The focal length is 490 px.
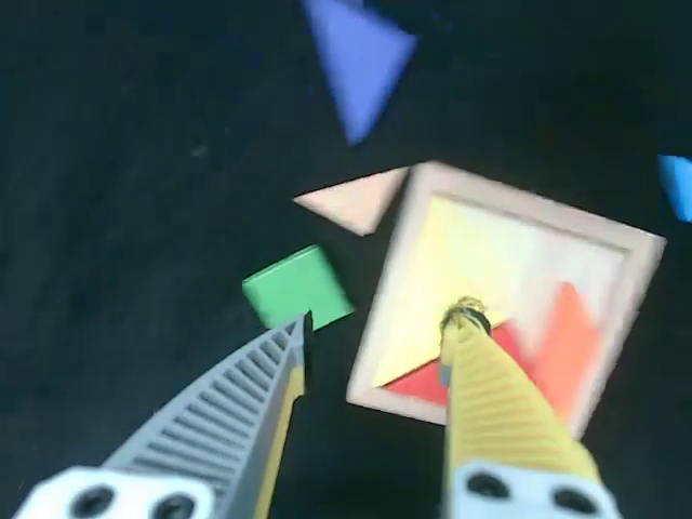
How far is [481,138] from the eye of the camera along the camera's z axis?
216mm

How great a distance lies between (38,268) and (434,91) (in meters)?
0.186

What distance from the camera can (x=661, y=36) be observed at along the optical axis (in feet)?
0.696

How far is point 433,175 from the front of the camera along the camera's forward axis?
217mm

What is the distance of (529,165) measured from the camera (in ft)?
0.724

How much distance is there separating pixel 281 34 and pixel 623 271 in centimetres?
18.9

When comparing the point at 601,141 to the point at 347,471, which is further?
the point at 347,471

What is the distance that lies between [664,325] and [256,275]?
20.2cm

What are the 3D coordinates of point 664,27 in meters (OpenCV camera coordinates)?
(0.143, -0.098, 0.211)

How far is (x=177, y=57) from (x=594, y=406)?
0.256 metres

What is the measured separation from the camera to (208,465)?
3.16 inches

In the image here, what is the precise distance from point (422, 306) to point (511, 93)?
0.102m

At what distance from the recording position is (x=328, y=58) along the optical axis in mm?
204

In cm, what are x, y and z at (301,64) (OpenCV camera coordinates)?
(-1.4, -7.8, 20.3)

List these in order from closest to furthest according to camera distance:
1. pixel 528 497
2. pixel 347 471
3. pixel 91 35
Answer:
pixel 528 497 → pixel 91 35 → pixel 347 471

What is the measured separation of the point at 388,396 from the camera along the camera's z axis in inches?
9.35

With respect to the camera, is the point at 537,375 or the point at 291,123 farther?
the point at 537,375

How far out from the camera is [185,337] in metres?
0.225

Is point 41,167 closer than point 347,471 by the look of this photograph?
Yes

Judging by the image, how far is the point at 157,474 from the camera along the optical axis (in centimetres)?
7.7

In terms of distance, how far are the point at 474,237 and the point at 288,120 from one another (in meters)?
0.098

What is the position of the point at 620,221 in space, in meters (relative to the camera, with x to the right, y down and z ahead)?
(0.133, -0.015, 0.230)

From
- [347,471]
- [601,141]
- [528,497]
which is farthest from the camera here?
[347,471]
